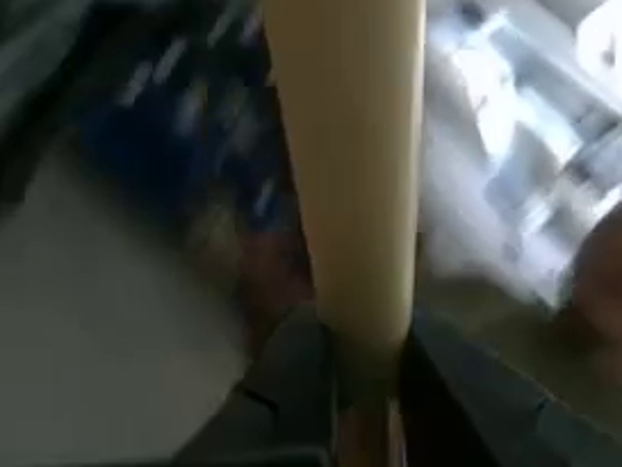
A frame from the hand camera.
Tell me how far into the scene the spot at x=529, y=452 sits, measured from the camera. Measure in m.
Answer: 0.064 m
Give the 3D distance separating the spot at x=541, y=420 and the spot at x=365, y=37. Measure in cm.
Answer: 4.0 cm
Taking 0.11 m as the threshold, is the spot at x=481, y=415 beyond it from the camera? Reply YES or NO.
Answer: NO
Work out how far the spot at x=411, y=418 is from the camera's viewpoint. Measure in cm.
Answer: 8.9 cm
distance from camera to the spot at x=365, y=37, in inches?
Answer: 2.7 in
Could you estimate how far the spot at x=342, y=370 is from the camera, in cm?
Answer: 8.2 cm
